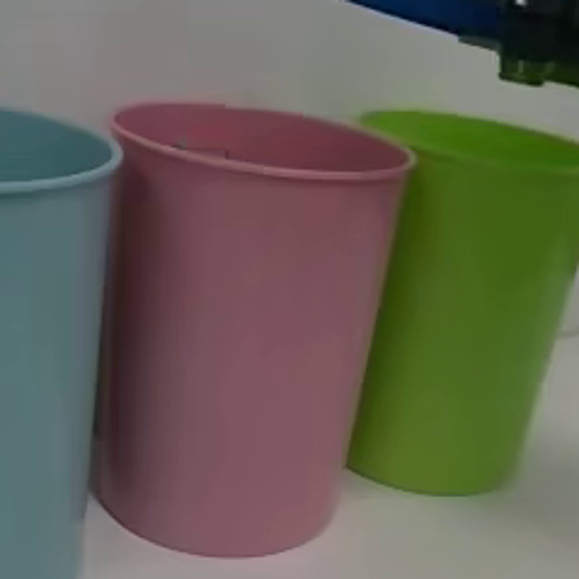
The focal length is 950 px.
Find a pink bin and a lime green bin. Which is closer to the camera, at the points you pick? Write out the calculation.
Pink bin: at (236, 342), depth: about 46.0 cm
Lime green bin: at (485, 250), depth: about 53.9 cm
Compare the depths: 46.0 < 53.9
Closer to the camera: pink bin
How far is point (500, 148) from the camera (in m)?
0.64
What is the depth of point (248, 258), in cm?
44.2
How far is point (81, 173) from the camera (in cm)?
41.9
